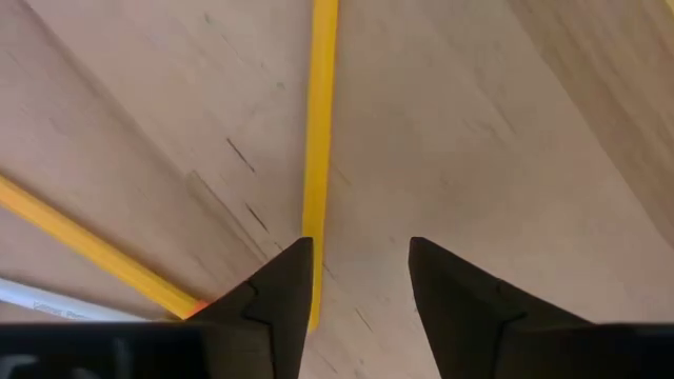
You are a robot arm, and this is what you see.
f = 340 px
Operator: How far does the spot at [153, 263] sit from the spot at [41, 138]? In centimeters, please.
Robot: about 5.8 centimeters
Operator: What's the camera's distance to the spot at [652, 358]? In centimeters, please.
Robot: about 3.6 centimeters
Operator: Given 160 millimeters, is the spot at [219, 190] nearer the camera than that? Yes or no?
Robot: yes
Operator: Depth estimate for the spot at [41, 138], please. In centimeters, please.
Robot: about 11.9 centimeters
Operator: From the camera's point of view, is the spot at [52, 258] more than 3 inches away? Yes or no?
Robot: yes
